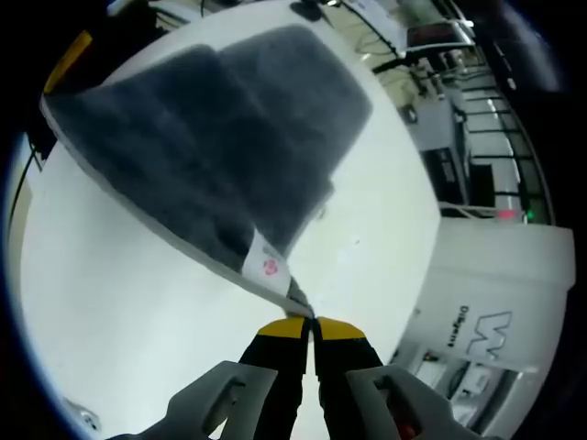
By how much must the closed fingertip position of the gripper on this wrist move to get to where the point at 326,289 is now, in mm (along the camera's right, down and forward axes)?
(33, 68, 256)

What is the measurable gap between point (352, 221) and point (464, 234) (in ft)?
8.20

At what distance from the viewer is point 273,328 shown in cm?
8.9

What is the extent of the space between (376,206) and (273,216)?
0.29 m

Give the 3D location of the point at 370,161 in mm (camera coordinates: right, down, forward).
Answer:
(161, -169, 447)

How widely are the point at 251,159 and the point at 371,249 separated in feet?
1.16

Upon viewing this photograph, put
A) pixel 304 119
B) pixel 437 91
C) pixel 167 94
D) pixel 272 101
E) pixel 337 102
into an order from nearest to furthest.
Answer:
pixel 167 94
pixel 272 101
pixel 304 119
pixel 337 102
pixel 437 91

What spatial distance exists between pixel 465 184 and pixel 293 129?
2.49 metres

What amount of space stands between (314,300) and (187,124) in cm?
36.9

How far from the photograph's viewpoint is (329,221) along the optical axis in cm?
37.6

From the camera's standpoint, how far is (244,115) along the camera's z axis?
0.790 ft

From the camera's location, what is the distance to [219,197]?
22.5 centimetres

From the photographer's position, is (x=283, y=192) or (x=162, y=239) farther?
(x=283, y=192)

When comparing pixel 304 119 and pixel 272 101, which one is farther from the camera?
pixel 304 119

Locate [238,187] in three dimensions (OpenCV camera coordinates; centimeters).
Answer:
(-9.0, -5.6, 24.5)

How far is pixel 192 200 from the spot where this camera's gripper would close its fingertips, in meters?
0.18

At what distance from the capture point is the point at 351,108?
0.39 metres

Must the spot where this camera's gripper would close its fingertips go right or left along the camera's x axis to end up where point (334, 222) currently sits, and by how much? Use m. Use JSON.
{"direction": "right", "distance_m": 0.046}

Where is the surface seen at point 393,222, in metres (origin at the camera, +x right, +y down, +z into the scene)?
(0.262, -0.021, 0.534)

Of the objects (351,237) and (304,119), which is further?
(351,237)

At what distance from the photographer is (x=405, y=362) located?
1.65 m

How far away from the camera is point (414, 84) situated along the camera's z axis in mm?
2388

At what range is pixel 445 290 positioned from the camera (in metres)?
1.91

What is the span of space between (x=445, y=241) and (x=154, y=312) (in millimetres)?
2847

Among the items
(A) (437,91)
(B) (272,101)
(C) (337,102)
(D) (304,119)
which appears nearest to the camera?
(B) (272,101)

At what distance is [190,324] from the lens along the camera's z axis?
22.9 cm

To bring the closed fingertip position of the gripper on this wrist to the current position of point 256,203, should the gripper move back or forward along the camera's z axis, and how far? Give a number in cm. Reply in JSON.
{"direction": "forward", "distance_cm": 14.4}
